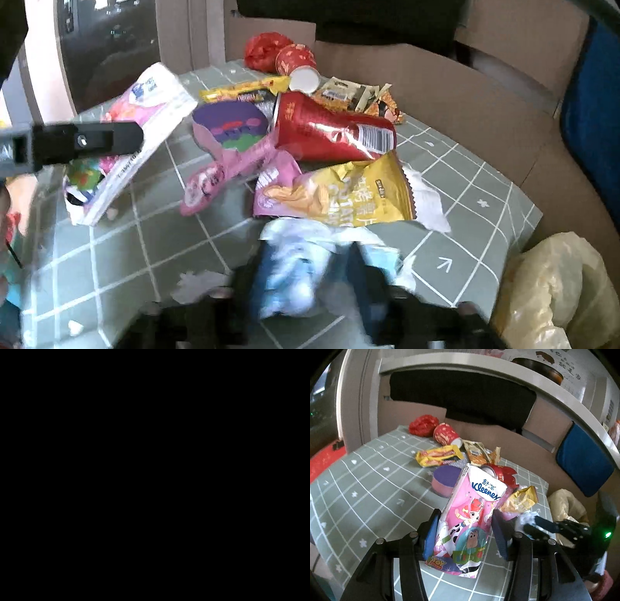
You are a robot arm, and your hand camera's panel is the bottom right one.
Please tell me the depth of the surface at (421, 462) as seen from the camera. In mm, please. 242 mm.
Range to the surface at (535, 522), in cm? 18.3 cm.
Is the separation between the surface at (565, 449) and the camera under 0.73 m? Yes.
